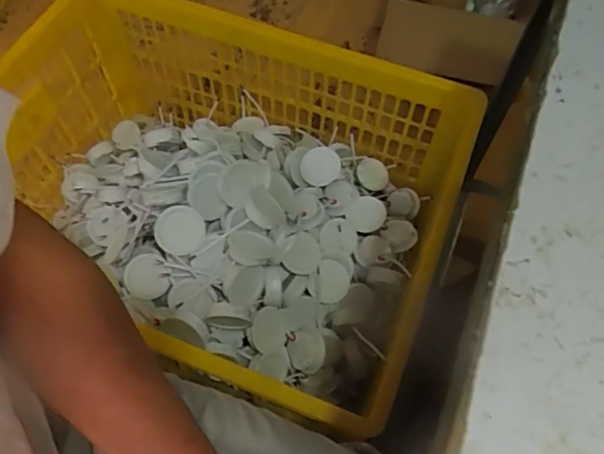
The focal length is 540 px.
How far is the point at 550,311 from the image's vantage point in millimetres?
413

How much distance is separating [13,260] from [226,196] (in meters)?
0.533

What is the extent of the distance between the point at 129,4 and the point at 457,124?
0.672 metres

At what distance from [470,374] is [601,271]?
14.1 cm

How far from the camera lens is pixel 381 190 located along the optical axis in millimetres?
1135

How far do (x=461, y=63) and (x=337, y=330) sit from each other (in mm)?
735

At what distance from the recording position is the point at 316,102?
110.9cm

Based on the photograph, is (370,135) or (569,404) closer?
(569,404)

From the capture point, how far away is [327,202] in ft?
3.246

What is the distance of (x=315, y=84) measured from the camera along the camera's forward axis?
3.455ft

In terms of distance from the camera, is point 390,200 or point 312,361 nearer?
point 312,361

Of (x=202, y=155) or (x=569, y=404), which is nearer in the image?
(x=569, y=404)

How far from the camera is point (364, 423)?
0.674 meters

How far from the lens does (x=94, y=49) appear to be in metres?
1.154

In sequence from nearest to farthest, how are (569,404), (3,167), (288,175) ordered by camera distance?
(3,167) → (569,404) → (288,175)

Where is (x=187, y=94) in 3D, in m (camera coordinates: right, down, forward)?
(-0.267, -0.308, 1.267)

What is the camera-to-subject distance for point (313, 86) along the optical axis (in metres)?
1.063

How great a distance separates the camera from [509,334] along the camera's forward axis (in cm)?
40.1

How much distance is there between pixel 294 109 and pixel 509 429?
35.43 inches

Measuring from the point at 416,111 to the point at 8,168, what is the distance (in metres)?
0.824

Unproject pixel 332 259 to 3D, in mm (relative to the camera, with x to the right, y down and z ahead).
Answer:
(52, 55, 924)

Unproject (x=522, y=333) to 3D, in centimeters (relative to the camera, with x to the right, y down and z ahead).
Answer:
(16.3, 7.8, 40.2)

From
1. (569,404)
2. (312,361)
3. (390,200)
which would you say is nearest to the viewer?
(569,404)
